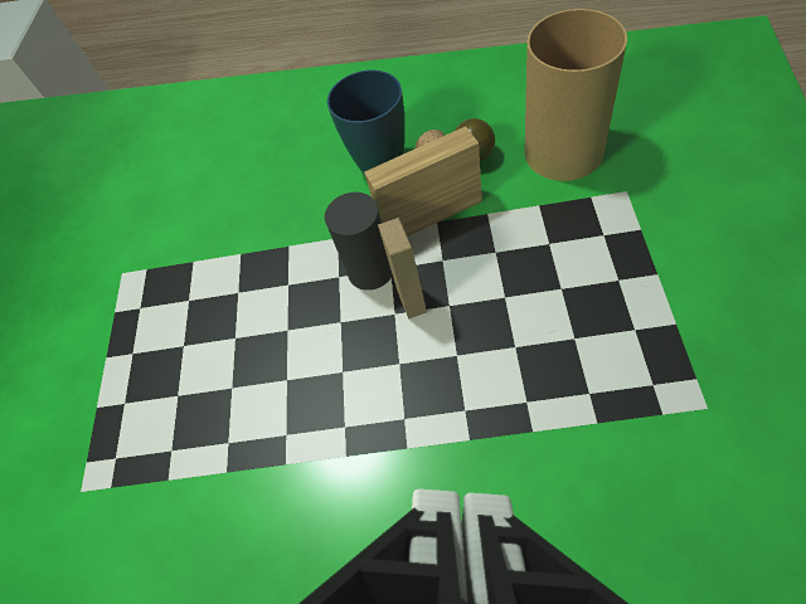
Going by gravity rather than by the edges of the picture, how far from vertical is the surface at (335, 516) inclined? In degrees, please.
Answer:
90
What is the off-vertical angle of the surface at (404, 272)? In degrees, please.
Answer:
0
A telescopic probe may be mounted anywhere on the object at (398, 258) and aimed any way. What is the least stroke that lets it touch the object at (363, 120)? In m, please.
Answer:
0.11
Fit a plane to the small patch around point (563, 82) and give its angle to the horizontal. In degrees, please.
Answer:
90
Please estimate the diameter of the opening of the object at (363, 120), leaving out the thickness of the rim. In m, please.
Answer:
0.06
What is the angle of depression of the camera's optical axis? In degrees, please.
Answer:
58
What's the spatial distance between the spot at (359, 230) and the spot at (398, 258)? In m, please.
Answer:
0.05
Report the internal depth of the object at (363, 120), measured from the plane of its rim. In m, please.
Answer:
0.08
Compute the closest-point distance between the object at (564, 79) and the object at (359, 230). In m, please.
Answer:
0.16
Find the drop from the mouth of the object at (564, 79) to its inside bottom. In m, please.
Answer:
0.11
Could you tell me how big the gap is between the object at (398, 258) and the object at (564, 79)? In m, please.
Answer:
0.16
